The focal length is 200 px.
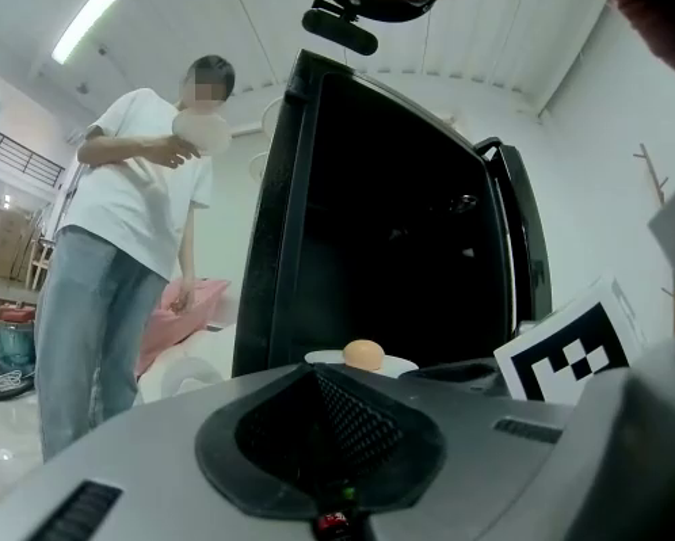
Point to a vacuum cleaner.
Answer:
(4, 346)

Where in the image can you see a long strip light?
[86,19]

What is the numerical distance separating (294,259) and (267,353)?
0.06 metres

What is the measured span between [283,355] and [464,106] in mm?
2428

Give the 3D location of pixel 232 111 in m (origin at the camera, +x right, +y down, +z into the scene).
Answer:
(-1.102, -1.752, 1.707)

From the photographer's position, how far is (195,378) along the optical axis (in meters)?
0.66

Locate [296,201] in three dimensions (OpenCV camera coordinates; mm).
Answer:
(-27, -47, 130)

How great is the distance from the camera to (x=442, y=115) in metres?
1.55

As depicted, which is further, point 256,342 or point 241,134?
point 241,134

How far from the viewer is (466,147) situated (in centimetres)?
27.9

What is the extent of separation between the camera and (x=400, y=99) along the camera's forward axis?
0.22 meters

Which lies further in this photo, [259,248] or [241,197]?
[241,197]

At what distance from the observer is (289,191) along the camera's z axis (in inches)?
5.10

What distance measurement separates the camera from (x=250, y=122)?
173.9 cm

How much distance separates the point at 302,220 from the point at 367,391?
4.12 inches

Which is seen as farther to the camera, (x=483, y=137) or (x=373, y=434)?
(x=483, y=137)

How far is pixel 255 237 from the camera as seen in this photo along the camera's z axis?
0.12m

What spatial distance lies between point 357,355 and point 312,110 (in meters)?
0.26

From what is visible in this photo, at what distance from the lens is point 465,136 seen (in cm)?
148.9
